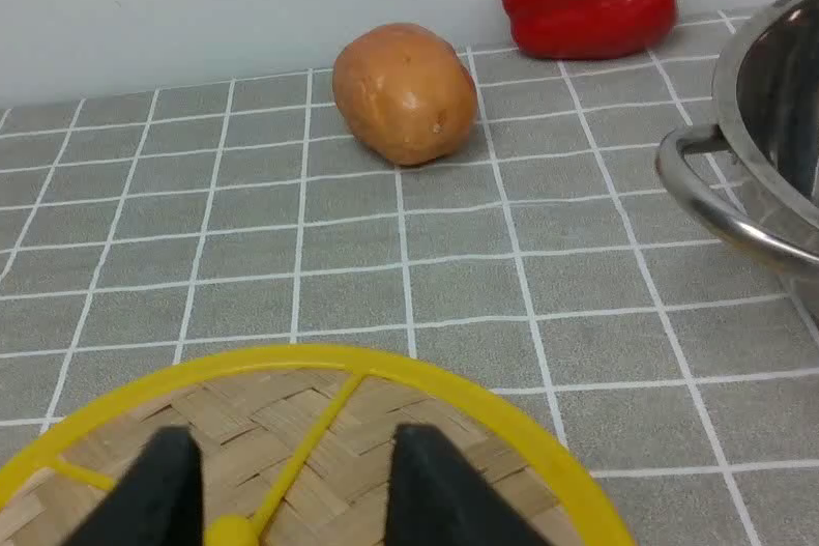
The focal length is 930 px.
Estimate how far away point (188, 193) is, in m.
0.466
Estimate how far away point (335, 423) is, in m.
0.306
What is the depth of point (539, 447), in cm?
28.9
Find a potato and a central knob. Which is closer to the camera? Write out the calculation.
Potato: at (406, 92), depth ≈ 42.3 cm
Central knob: at (231, 536), depth ≈ 25.3 cm
Depths: 25.3 < 42.3
Answer: central knob
